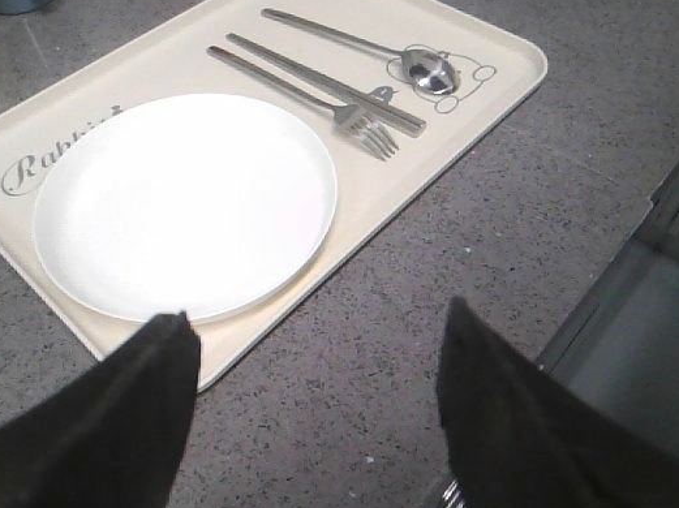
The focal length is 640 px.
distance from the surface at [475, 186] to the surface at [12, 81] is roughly thirty-six centimetres
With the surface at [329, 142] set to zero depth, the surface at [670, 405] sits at seventy-two centimetres.
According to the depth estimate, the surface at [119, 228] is thirty-nine centimetres from the camera.
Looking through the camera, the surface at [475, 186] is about forty-one centimetres away.
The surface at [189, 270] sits thirty-seven centimetres from the camera.
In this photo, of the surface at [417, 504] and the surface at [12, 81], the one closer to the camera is the surface at [417, 504].
